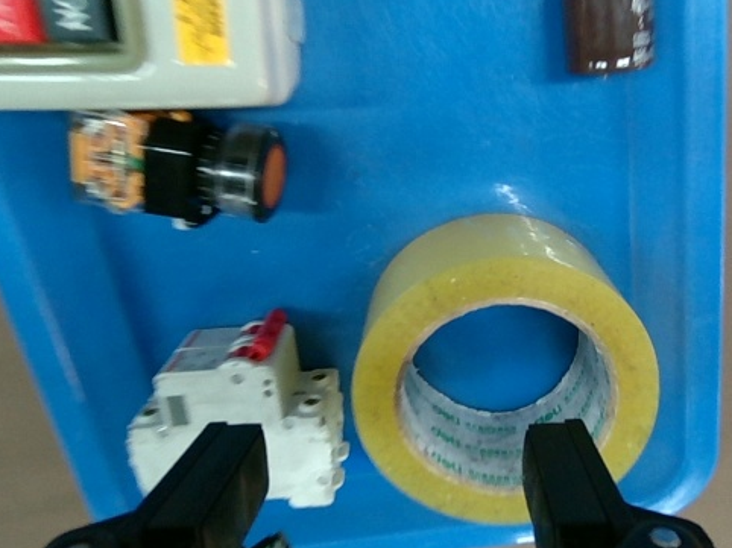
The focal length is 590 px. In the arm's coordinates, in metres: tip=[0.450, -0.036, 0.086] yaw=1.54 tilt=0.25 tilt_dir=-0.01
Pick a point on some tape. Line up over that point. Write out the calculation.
Tape: at (453, 456)
Going straight down, the gripper lands at: (402, 373)
Gap right in the picture ~ 0.018 m
Gap up in the picture ~ -0.046 m
Picture right, in the arm's axes = (cos(yaw), sin(yaw)) = (cos(1.54), sin(1.54)) = (0.031, 1.000)
Picture up, in the arm's axes = (-sin(yaw), cos(yaw)) = (-1.000, 0.031)
Move = gap right * picture right + gap up * picture up = 0.018 * (0.031, 1.000) + (-0.046) * (-1.000, 0.031) = (0.047, 0.017) m
Target = tip + move = (0.450, -0.036) + (0.047, 0.017) = (0.497, -0.019) m
Length of the move = sqrt(0.047**2 + 0.017**2) = 0.050 m
Lined up to begin with (within 0.02 m)? 0.050 >= 0.02, so no
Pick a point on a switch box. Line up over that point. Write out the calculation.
Switch box: at (88, 0)
Going straight down, the gripper lands at: (402, 373)
Gap right in the picture ~ -0.080 m
Gap up in the picture ~ 0.121 m
Picture right, in the arm's axes = (cos(yaw), sin(yaw)) = (cos(1.54), sin(1.54)) = (0.031, 1.000)
Picture up, in the arm's axes = (-sin(yaw), cos(yaw)) = (-1.000, 0.031)
Move = gap right * picture right + gap up * picture up = -0.080 * (0.031, 1.000) + 0.121 * (-1.000, 0.031) = (-0.123, -0.076) m
Target = tip + move = (0.450, -0.036) + (-0.123, -0.076) = (0.327, -0.112) m
Length of the move = sqrt((-0.123)**2 + (-0.076)**2) = 0.145 m
Lined up to begin with (within 0.02 m)? 0.145 >= 0.02, so no
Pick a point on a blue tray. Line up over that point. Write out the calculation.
Blue tray: at (436, 110)
Going straight down, the gripper lands at: (402, 373)
Gap right in the picture ~ 0.013 m
Gap up in the picture ~ 0.082 m
Picture right, in the arm's axes = (cos(yaw), sin(yaw)) = (cos(1.54), sin(1.54)) = (0.031, 1.000)
Picture up, in the arm's axes = (-sin(yaw), cos(yaw)) = (-1.000, 0.031)
Move = gap right * picture right + gap up * picture up = 0.013 * (0.031, 1.000) + 0.082 * (-1.000, 0.031) = (-0.082, 0.016) m
Target = tip + move = (0.450, -0.036) + (-0.082, 0.016) = (0.368, -0.020) m
Length of the move = sqrt((-0.082)**2 + 0.016**2) = 0.084 m
Lined up to begin with (within 0.02 m)? 0.084 >= 0.02, so no
